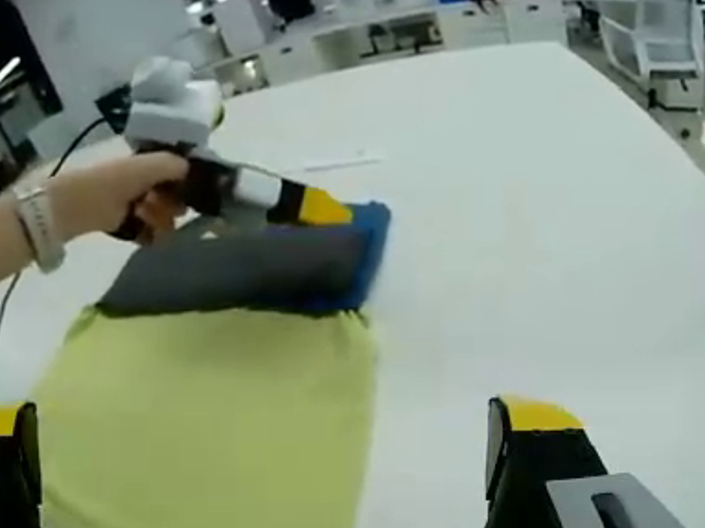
Prompt: distance from the garment located at 231,438 to the table located at 562,236?
Response: 12.8 inches.

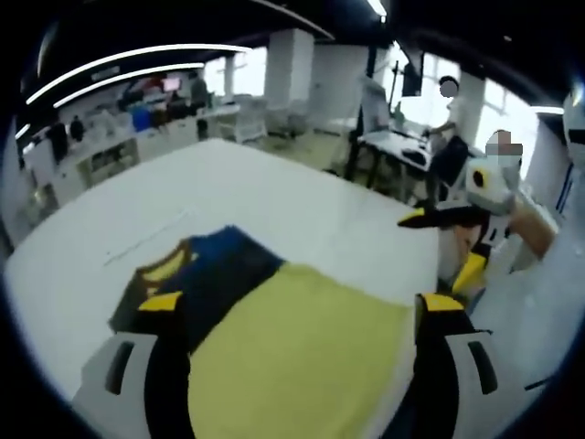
Prompt: distance from the yellow rectangular sheet located at 303,360 to the spot at 183,70?
Response: 283.0 inches.

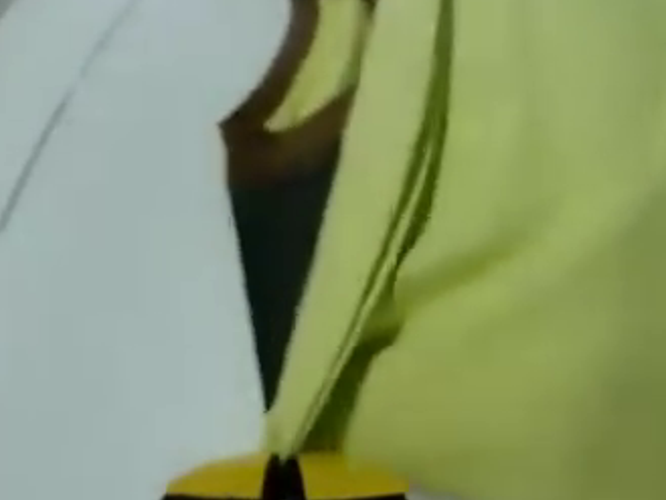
Prompt: distance from the spot at 175,324 to the white table located at 41,363?
Response: 3.9 inches.

